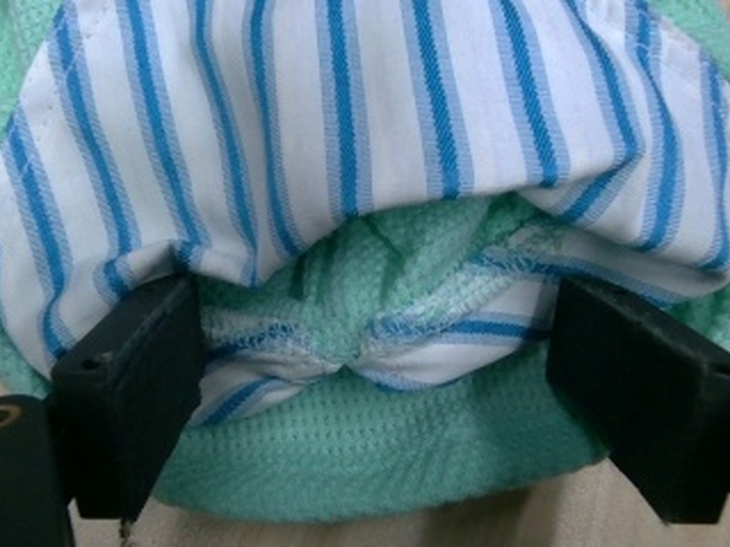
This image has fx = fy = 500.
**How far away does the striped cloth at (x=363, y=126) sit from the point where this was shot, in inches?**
2.8in.

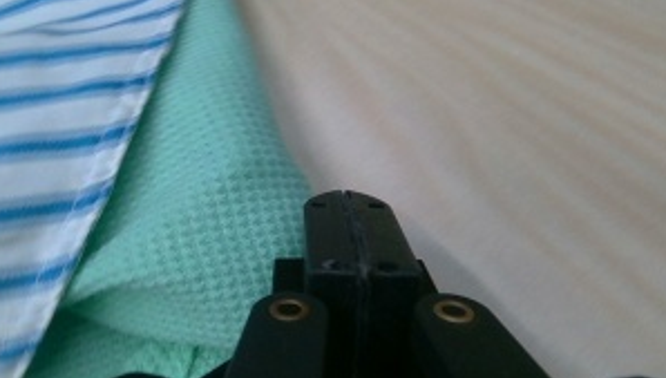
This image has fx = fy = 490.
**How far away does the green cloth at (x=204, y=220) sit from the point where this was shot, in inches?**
3.4in.

